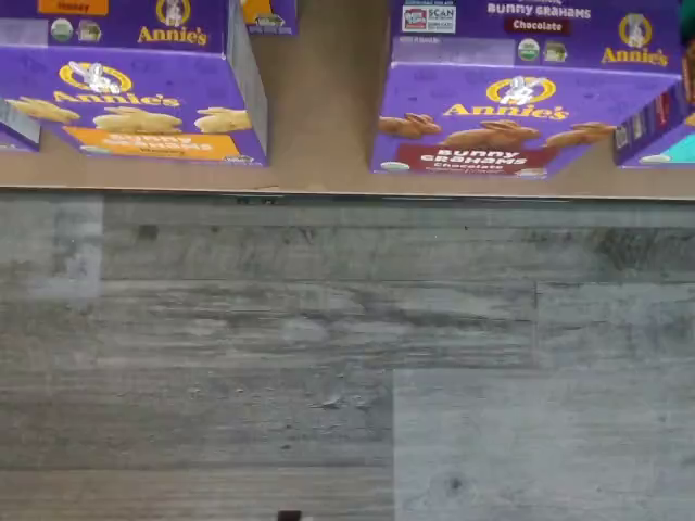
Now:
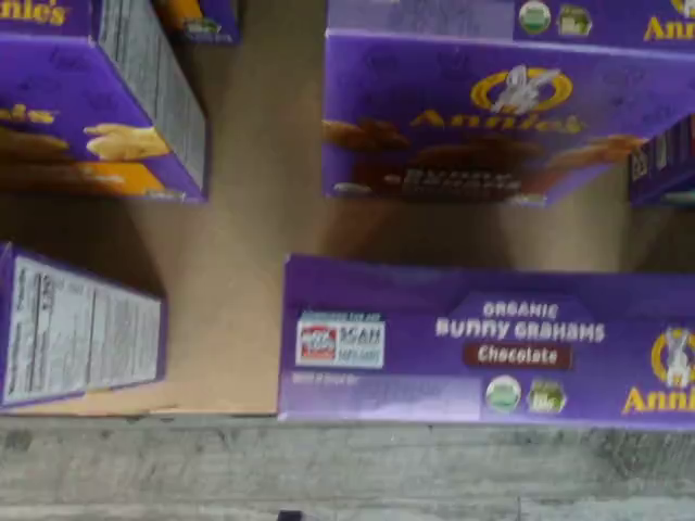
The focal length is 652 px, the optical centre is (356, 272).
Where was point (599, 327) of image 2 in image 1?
[588, 9]
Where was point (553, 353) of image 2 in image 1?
[559, 24]
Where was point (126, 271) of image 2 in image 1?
hidden
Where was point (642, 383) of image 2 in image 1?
[614, 44]
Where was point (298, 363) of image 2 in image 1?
[403, 30]
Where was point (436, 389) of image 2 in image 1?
[487, 46]
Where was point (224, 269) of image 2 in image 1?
[311, 85]
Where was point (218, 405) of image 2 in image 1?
[309, 186]
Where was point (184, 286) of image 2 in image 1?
[281, 97]
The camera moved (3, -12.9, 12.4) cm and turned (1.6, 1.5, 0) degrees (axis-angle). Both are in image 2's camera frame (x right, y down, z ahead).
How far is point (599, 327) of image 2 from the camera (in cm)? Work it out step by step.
Same point in image 1: (588, 9)
Lens distortion: small
With the camera's turn undone = (588, 9) rotated by (-1.6, -1.5, 0) degrees = (567, 32)
Parallax in y = 32 - 327 = -295 px
Pixels from centre = 32 - 272 = -240 px
Depth = (focal length · move down - pixels from centre · move ahead) / parallax = (652 · (-12.9) - (-240) · 12.4) / (-295) = (-8410.8 - (-2976)) / (-295) = -5434.8 / (-295) = 18.4 cm
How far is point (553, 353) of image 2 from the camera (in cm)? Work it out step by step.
Same point in image 1: (559, 24)
Lens distortion: small
With the camera's turn undone = (559, 24) rotated by (-1.6, -1.5, 0) degrees = (538, 46)
Parallax in y = 46 - 353 = -307 px
Pixels from centre = 46 - 272 = -226 px
Depth = (focal length · move down - pixels from centre · move ahead) / parallax = (652 · (-12.9) - (-226) · 12.4) / (-307) = (-8410.8 - (-2802.4)) / (-307) = -5608.4 / (-307) = 18.3 cm
